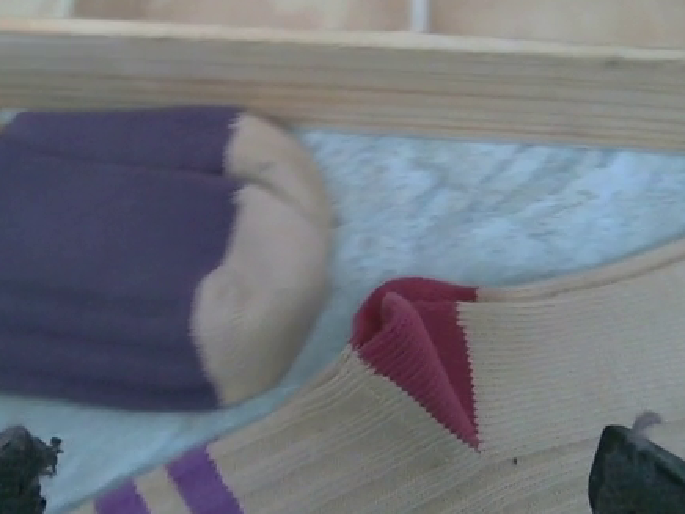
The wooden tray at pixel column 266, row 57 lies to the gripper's left.
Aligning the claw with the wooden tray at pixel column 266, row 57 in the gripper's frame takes 1.5 cm left and 4.0 cm up.
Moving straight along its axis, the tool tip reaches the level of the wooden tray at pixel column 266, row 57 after 12.4 cm.
